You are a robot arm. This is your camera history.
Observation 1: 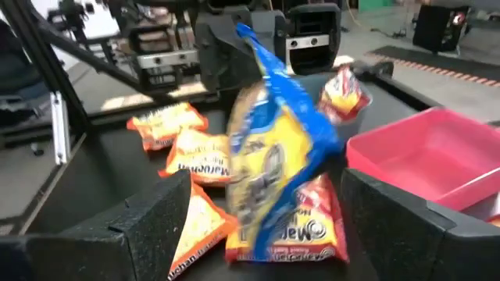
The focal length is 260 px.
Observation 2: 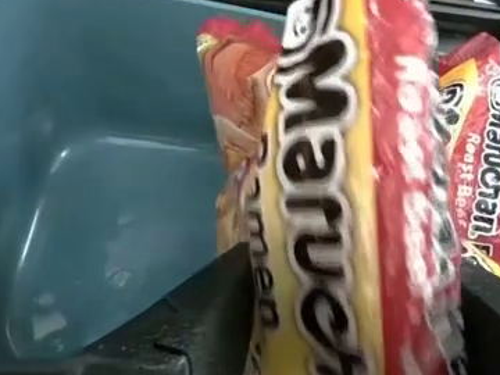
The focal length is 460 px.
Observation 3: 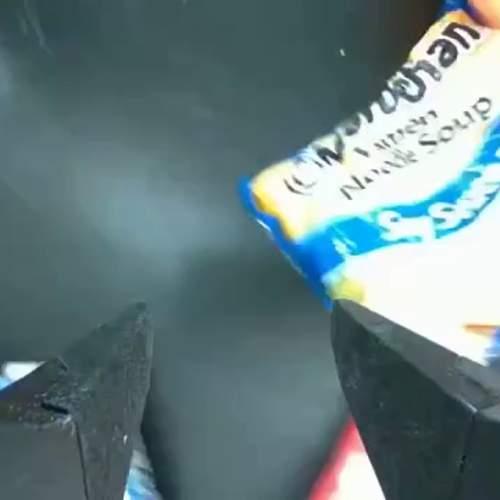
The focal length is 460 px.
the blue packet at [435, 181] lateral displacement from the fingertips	right: 6.5 cm
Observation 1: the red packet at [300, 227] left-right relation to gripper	right
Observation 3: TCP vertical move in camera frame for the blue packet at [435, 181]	up
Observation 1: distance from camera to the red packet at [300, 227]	27.9 cm
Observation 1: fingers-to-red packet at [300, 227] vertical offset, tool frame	down: 13.1 cm
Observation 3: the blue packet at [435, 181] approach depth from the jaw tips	5.8 cm
